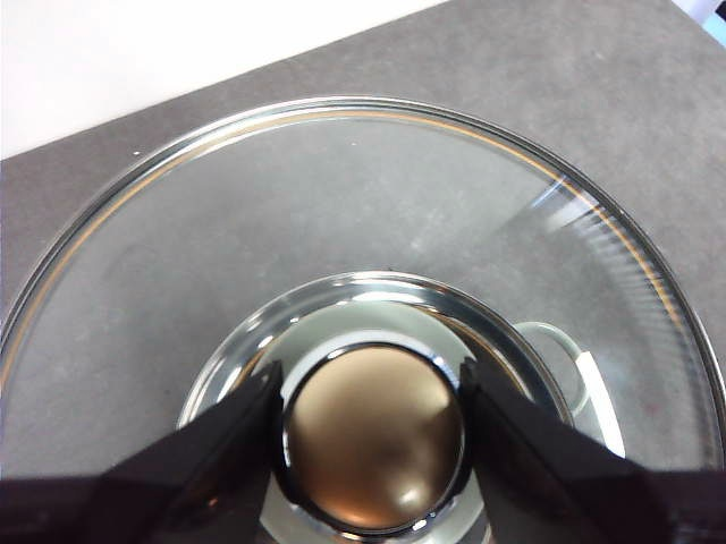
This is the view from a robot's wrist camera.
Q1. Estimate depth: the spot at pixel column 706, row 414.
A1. Close to 16.5 centimeters.

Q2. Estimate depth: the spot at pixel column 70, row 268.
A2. Close to 16.3 centimeters.

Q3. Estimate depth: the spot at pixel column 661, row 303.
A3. Close to 17.2 centimeters.

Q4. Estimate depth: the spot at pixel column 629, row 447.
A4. Close to 46.2 centimeters.

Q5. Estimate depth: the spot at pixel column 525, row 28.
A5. Close to 69.0 centimeters.

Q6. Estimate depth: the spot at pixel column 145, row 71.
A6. Close to 52.7 centimeters.

